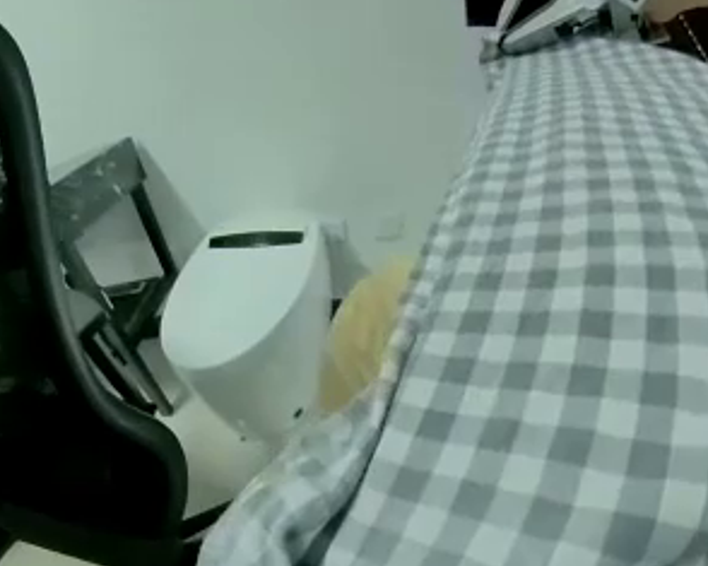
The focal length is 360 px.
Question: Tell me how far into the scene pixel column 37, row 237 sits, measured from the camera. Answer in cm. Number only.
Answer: 21.5

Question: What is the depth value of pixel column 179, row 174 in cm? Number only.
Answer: 114.8

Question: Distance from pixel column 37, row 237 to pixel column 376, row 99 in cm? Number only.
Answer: 102.9

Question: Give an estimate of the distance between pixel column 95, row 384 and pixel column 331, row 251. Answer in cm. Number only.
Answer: 105.1

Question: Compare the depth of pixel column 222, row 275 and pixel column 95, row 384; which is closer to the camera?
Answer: pixel column 95, row 384

